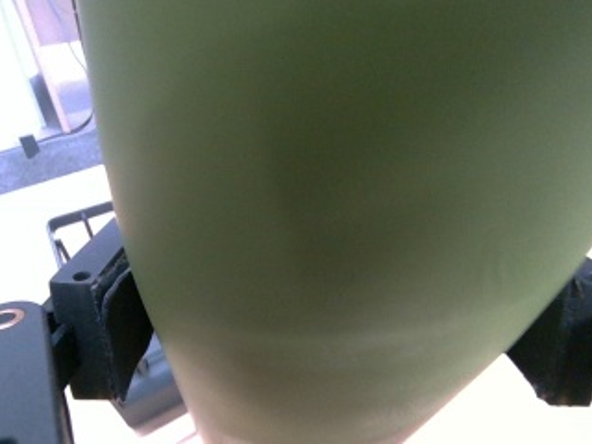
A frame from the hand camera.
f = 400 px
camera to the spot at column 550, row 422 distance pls 295 millimetres.
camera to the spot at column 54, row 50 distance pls 1460 millimetres.
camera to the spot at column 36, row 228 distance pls 345 millimetres.
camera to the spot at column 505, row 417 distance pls 294 millimetres.
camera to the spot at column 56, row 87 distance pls 1521 millimetres.
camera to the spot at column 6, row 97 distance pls 1651 millimetres.
